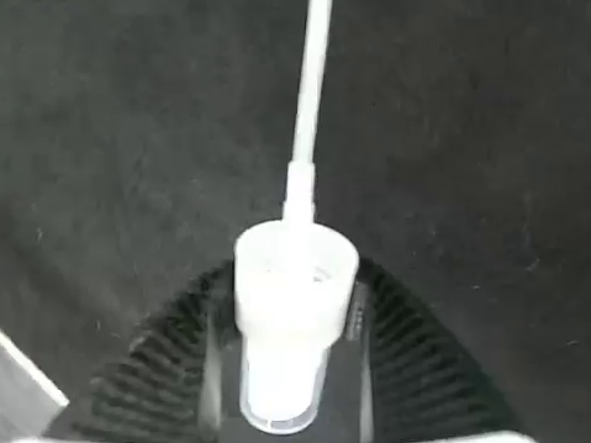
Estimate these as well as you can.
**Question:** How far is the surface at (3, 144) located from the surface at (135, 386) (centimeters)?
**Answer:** Approx. 11.5 cm.

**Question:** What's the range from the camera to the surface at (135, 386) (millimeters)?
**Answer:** Approx. 96 mm.

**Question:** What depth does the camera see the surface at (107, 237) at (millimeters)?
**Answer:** Approx. 182 mm.

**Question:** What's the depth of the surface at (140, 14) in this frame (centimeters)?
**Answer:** Approx. 16.1 cm.

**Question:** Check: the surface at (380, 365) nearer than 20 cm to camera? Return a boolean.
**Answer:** True

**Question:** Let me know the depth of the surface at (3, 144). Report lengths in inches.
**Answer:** Approx. 7.0 in.

